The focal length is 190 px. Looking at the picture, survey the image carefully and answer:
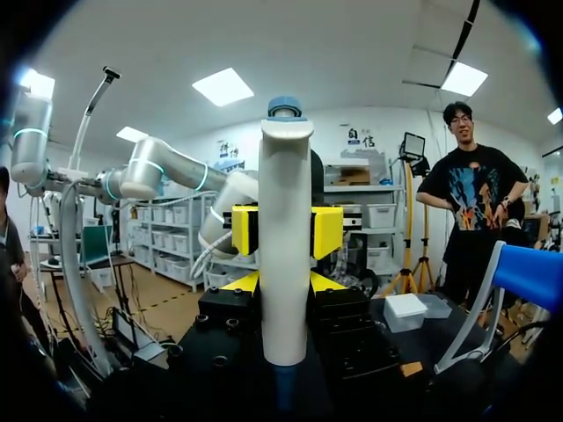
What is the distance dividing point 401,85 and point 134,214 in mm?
5101

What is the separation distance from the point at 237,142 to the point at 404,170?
2.385m

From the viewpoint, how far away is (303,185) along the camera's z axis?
0.275 ft

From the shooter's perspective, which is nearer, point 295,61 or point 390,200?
point 295,61

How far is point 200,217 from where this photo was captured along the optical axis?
2.488 m

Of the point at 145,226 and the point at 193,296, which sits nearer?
the point at 193,296

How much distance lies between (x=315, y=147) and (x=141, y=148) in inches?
87.92

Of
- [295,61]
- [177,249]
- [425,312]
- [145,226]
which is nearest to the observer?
[425,312]

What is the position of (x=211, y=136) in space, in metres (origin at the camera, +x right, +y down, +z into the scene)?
(-1.308, -1.220, 2.959)

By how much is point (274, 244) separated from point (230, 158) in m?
2.915

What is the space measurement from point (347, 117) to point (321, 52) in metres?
1.131

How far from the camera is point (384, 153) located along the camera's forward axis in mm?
2102

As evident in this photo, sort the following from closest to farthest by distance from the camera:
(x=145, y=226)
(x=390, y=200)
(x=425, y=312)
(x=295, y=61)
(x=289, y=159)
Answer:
1. (x=289, y=159)
2. (x=425, y=312)
3. (x=295, y=61)
4. (x=390, y=200)
5. (x=145, y=226)

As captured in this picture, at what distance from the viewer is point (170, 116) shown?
234.9 centimetres

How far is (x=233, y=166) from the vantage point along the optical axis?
2739 mm

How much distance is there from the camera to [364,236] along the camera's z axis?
4.868 ft

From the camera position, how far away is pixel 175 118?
2.421 m

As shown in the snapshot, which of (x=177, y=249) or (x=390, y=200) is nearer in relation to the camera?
(x=390, y=200)

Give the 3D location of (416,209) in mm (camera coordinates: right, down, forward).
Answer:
(1622, 53, 1881)

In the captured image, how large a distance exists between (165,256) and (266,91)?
2942 millimetres

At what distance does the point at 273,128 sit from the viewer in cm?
7.7

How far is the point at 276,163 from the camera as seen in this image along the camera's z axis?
3.21 inches

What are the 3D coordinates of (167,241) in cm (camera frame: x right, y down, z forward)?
(-182.9, 56.0, 243.5)
